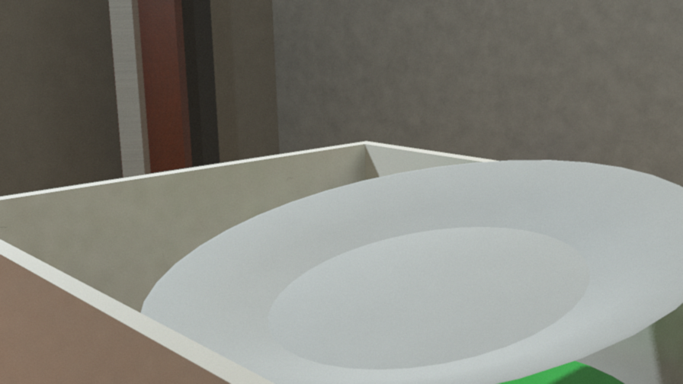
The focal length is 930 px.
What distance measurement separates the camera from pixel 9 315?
1.280 feet

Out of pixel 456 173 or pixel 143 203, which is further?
pixel 143 203

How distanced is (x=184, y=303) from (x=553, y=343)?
0.166 metres

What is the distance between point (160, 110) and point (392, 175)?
2.372m

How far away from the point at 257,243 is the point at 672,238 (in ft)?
0.654

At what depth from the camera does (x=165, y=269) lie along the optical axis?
0.567 m

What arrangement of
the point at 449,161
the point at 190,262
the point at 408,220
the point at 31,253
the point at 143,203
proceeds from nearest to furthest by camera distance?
1. the point at 190,262
2. the point at 408,220
3. the point at 31,253
4. the point at 143,203
5. the point at 449,161

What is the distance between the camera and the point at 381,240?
0.472 metres

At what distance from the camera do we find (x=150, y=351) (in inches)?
11.17

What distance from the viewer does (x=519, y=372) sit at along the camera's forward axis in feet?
0.948

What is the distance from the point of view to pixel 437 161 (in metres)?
0.596

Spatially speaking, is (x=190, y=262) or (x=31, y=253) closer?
(x=190, y=262)

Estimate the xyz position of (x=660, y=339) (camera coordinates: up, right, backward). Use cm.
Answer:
(-7.6, 16.5, -48.4)

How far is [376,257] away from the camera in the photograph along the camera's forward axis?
45.1 cm

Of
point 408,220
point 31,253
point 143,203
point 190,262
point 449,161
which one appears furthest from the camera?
point 449,161

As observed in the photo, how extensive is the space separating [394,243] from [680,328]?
0.152m

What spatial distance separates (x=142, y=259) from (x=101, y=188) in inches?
2.01

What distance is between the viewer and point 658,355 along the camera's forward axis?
486 millimetres

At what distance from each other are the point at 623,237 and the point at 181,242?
0.278 metres

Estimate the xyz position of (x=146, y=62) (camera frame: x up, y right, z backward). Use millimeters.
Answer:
(384, -579, -2775)

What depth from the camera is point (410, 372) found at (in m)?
0.331

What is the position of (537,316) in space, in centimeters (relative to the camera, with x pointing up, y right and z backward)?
(-4.8, 7.6, -36.0)
